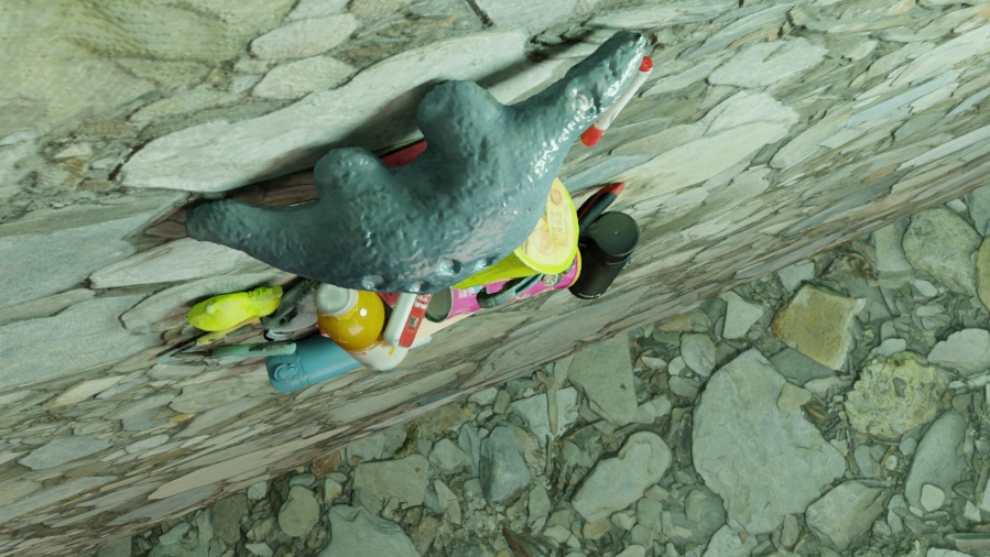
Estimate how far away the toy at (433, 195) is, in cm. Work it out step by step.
Opposite edges: (224, 245), (646, 35)
Real size parallel to the image plane ~ 34.0 cm
Apparent size = sqrt((646 - 224)**2 + (245 - 35)**2) = 471 px
Focal length ~ 1010 px
Distance = focal length * real size / apparent size = 1010 * 34.0 / 471 = 72.9 cm
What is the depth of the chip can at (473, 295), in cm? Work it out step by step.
Opposite edges: (425, 311), (580, 269)
Real size parallel to the image plane ~ 18.5 cm
Apparent size = sqrt((580 - 425)**2 + (311 - 269)**2) = 161 px
Distance = focal length * real size / apparent size = 1010 * 18.5 / 161 = 116.1 cm
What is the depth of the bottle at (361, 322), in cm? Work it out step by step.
Opposite edges: (317, 288), (404, 358)
Real size parallel to the image plane ~ 11.5 cm
Apparent size = sqrt((404 - 317)**2 + (358 - 288)**2) = 112 px
Distance = focal length * real size / apparent size = 1010 * 11.5 / 112 = 103.7 cm
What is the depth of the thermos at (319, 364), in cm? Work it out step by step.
Opposite edges: (269, 380), (348, 352)
Real size parallel to the image plane ~ 11.1 cm
Apparent size = sqrt((348 - 269)**2 + (380 - 352)**2) = 84 px
Distance = focal length * real size / apparent size = 1010 * 11.1 / 84 = 133.5 cm
